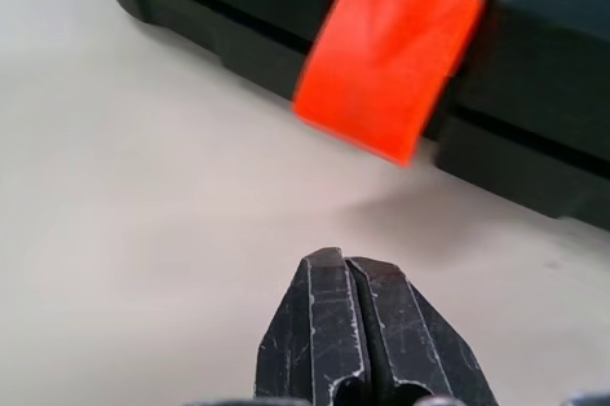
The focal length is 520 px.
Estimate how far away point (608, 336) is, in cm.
12.3
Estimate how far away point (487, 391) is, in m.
0.06
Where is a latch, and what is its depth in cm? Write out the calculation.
Location: (387, 54)
Edge pixels: (323, 23), (446, 82)
Apparent size = √((446 - 323)² + (82 - 23)²) = 136 px
Real size ≈ 2.8 cm
Distance from the camera = focal length · real size / apparent size = 520 · 2.8 / 136 = 10.7 cm
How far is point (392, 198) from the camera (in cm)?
14.0
